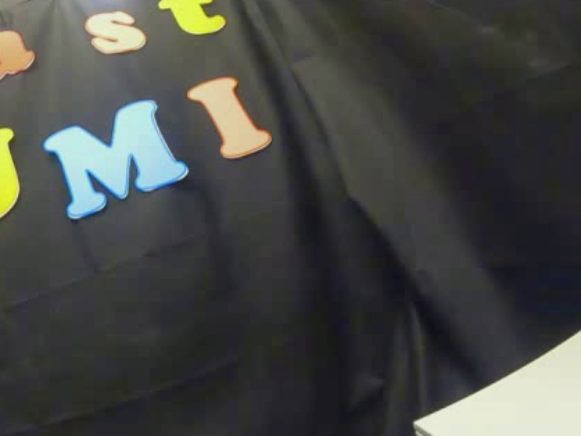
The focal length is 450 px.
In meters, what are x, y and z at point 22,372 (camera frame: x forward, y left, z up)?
(0.936, 0.662, -0.444)

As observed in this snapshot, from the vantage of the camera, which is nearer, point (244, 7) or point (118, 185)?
point (118, 185)

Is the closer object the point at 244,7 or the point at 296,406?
the point at 296,406

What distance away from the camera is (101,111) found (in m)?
1.247

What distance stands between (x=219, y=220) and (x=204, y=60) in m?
0.626

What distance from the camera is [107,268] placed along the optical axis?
1.085m

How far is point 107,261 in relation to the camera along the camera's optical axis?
109.1 cm

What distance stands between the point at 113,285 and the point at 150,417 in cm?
40.4

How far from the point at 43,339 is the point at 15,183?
51.5 centimetres

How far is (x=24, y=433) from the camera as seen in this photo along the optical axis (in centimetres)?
88.5

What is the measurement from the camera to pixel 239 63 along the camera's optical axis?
4.567ft

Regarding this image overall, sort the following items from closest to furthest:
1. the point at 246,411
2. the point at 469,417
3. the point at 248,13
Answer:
the point at 469,417 → the point at 246,411 → the point at 248,13

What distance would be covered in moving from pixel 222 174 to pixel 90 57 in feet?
2.119

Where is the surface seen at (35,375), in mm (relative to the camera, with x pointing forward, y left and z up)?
(944, 628, -451)

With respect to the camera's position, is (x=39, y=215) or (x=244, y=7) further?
(x=244, y=7)

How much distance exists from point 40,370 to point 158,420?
34.3 centimetres

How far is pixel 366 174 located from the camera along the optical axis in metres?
1.201

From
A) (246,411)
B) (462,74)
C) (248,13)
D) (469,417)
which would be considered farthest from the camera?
(248,13)

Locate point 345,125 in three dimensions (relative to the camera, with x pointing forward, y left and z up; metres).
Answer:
(1.243, -0.166, 0.291)

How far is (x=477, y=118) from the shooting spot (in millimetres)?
903

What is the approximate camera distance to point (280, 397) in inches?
43.51

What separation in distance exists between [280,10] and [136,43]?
501 mm

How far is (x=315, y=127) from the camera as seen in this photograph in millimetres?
1317
